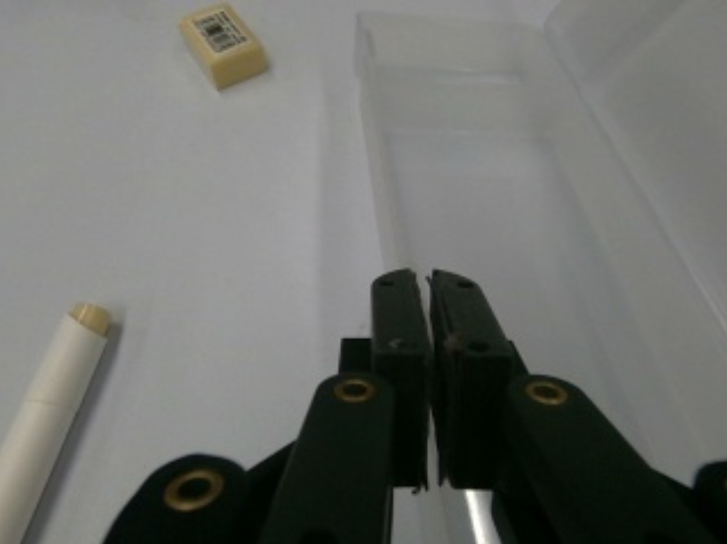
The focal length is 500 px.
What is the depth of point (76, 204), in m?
0.166
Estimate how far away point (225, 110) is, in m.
0.189
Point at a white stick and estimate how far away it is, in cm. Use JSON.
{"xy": [3, 506], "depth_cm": 11.3}
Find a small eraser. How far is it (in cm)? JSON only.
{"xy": [225, 49], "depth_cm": 18.6}
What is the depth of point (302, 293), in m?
0.150
